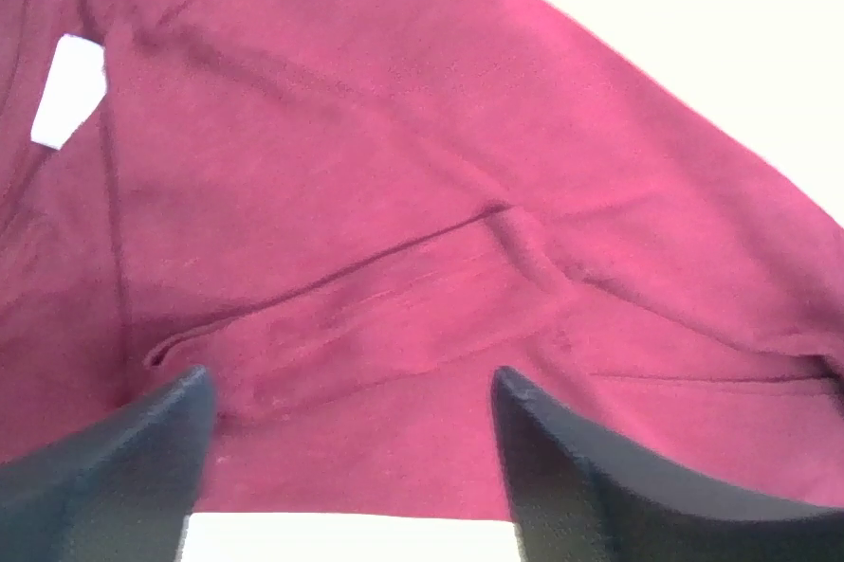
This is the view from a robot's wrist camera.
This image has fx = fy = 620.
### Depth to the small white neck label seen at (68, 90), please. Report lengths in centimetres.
about 19.4 cm

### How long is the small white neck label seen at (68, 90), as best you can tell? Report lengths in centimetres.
about 3.6 cm

